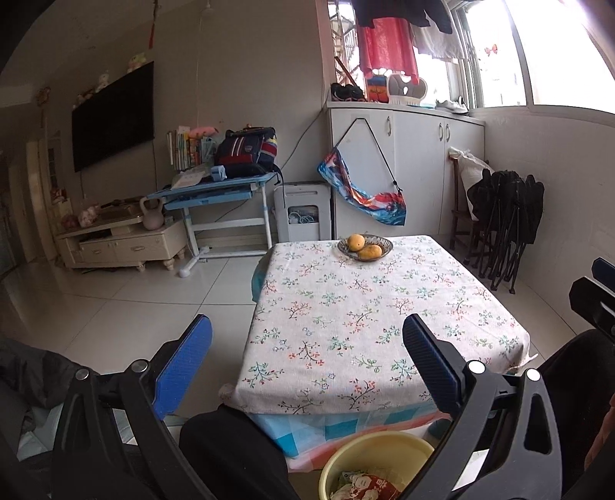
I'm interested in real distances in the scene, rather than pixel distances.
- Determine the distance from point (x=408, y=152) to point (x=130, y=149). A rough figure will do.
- About 7 ft
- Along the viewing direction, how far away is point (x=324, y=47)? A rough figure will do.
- About 4 ft
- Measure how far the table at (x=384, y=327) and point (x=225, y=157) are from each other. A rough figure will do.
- About 4 ft
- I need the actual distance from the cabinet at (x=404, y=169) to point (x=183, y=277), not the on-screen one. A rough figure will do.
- About 5 ft
